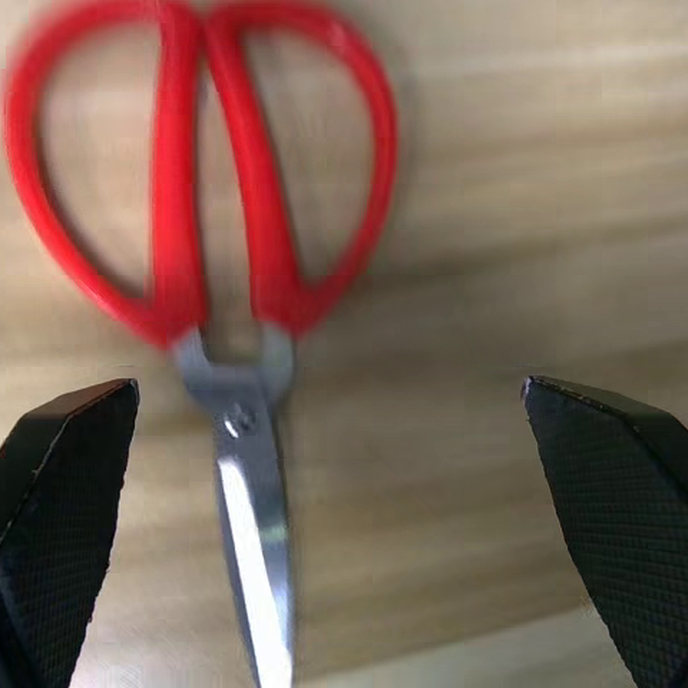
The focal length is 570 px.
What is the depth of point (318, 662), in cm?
13.2
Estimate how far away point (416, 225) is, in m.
0.145
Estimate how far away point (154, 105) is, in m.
0.141
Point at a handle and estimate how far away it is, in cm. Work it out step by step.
Location: (288, 301)
Endpoints: (238, 173), (396, 146)
Size in pixels = √((396 - 238)² + (173 - 146)²) = 160 px
True size ≈ 4.0 cm
Depth = focal length · true size / size in pixels = 570 · 4.0 / 160 = 14.2 cm
